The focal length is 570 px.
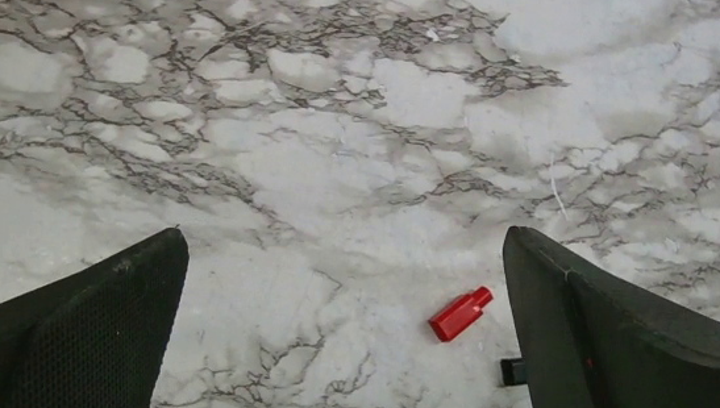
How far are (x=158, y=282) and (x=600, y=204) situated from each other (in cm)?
27.8

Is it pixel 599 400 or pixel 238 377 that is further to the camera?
pixel 238 377

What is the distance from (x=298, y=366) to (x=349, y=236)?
0.220ft

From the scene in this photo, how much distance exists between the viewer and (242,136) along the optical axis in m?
0.29

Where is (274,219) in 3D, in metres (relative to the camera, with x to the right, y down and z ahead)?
(-0.042, 0.007, 0.284)

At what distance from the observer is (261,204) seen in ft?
0.93

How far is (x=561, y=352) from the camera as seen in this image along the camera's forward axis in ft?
0.35

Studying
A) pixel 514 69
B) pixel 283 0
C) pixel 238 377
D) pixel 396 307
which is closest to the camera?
pixel 238 377

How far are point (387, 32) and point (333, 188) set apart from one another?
4.03 inches

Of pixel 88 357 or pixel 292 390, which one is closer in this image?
pixel 88 357

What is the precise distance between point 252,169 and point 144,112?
0.06 m

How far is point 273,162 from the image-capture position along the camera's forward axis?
0.29m

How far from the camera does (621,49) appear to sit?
0.37 m

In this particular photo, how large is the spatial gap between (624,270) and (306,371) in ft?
0.62

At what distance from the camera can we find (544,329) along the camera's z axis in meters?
0.12

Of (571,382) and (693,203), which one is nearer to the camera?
(571,382)

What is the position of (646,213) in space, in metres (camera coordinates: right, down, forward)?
(0.174, 0.006, 0.341)

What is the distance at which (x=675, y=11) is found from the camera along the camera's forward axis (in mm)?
393

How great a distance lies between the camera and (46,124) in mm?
269

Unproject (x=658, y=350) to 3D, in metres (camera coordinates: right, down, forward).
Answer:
(0.038, 0.019, 0.072)

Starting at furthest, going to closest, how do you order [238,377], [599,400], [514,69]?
1. [514,69]
2. [238,377]
3. [599,400]

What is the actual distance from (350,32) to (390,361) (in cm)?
18.0

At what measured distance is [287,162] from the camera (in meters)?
0.29
